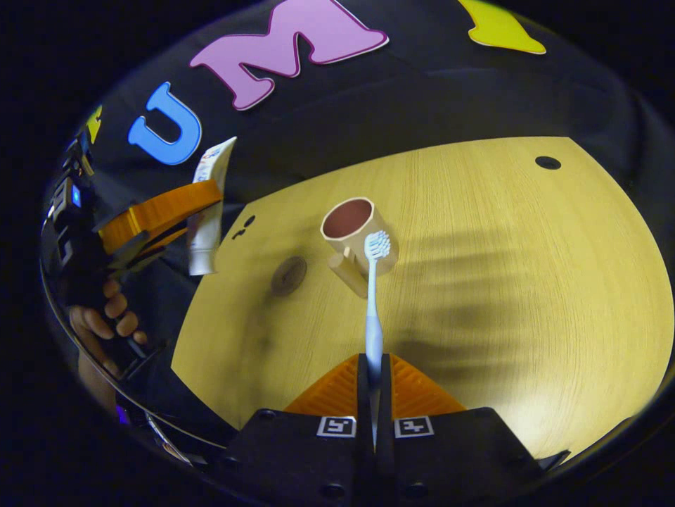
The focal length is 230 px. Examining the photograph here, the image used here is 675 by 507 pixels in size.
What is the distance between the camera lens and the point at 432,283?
272mm

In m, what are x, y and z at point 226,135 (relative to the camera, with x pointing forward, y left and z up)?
(0.476, 0.314, 0.354)

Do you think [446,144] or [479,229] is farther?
[446,144]

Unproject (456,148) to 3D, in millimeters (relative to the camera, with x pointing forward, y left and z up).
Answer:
(413, -260, 277)

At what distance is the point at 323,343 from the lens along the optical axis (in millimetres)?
309

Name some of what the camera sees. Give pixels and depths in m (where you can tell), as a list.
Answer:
- wooden desktop (520, 282): 0.201 m
- cup (354, 228)
- round coaster (289, 274): 0.451 m
- toothbrush (373, 296)

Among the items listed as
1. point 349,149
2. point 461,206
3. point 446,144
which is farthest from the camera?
point 349,149

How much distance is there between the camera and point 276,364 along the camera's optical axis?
33.2 centimetres

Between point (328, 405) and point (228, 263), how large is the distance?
66.5cm

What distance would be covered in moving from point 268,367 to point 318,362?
0.114 meters

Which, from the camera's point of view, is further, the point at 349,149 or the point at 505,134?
the point at 349,149

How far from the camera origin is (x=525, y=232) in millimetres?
230

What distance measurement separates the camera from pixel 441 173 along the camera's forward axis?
1.285 feet

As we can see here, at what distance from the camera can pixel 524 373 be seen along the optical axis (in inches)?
5.50

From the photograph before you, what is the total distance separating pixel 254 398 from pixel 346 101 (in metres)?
0.678

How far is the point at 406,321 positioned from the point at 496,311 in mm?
112

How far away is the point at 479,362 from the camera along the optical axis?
0.179 meters

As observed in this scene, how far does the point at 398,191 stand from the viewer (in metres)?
0.423
